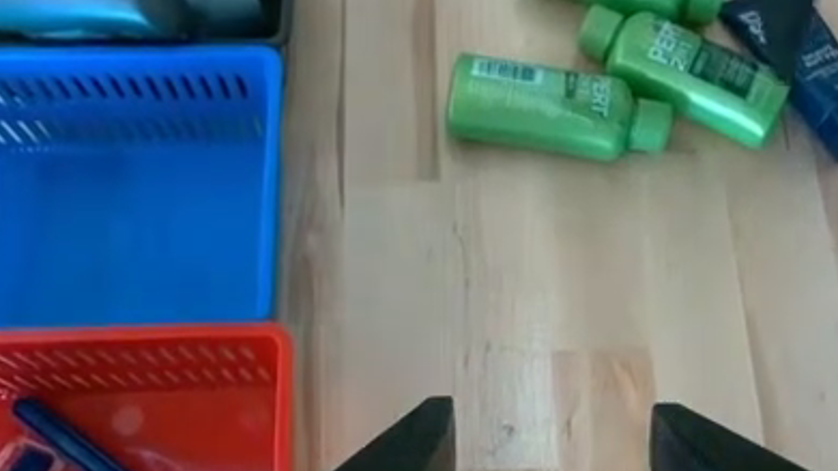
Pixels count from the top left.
If the gripper pushed the dark blue tube at column 826, row 74 sideways away from itself, which way would the dark blue tube at column 826, row 74 slide, left or right, from the camera's view?
right
If you cut the picture in two and binned the half without the part of the red basket at column 59, row 379, which half, right or left, did you bin?
right
When the gripper slides sideways to push the dark blue tube at column 826, row 74, which side of the gripper leads, right or left, from the camera's view?
right
